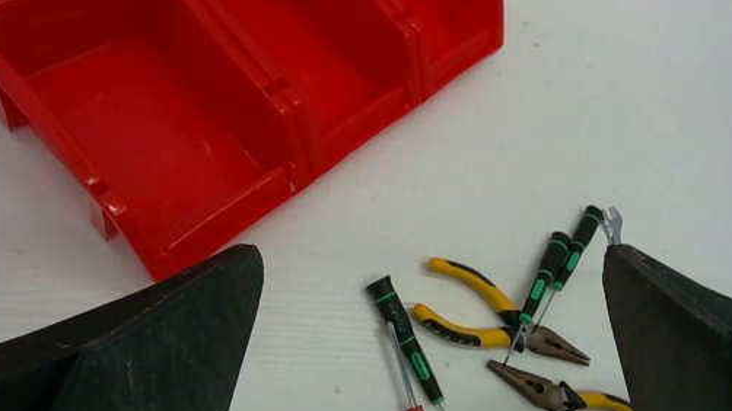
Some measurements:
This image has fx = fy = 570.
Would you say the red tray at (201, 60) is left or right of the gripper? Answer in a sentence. Measured against the claw, the red tray at (201, 60) lies left.
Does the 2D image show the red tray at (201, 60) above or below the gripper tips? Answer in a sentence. In the 2D image, the red tray at (201, 60) is above the gripper tips.
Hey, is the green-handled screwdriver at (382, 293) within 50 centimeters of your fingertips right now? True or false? true
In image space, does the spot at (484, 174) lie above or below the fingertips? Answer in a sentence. In the picture, the spot at (484, 174) is above the fingertips.
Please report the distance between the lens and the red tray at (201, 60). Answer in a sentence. From the viewpoint of this photo, the red tray at (201, 60) is 37.2 centimeters away.
